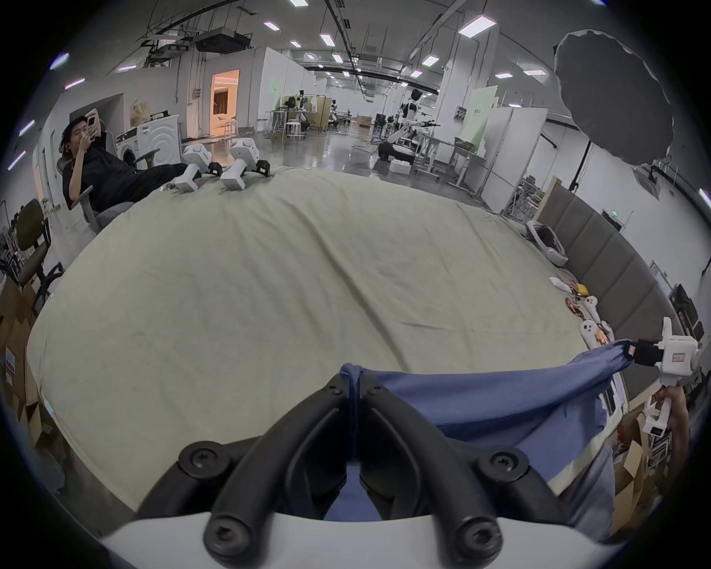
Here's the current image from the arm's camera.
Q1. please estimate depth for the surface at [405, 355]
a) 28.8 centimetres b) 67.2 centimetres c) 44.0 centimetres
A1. a

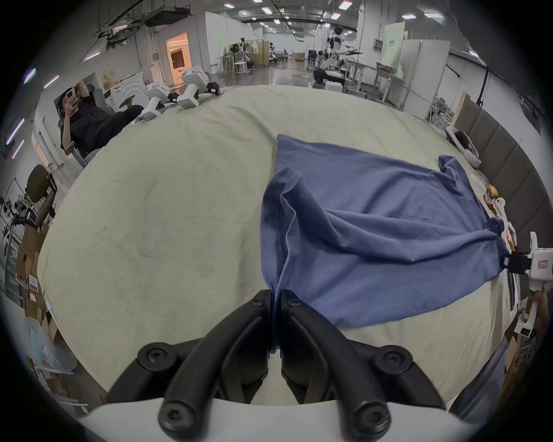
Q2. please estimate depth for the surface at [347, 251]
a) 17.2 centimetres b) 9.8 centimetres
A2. a

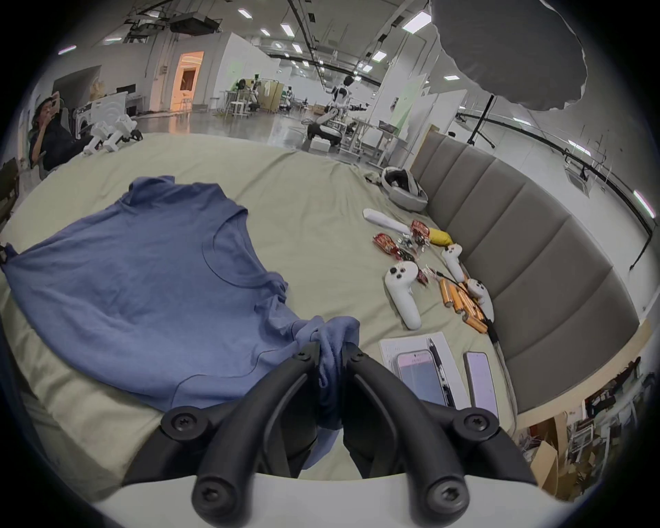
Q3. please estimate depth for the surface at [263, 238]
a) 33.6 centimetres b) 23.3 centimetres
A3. a

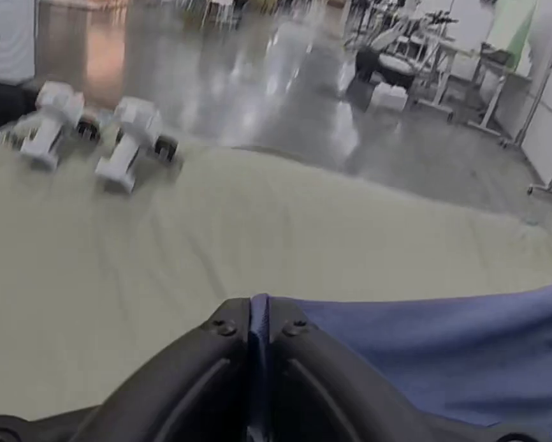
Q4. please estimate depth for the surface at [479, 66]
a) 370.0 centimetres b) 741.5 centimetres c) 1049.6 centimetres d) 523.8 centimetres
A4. a

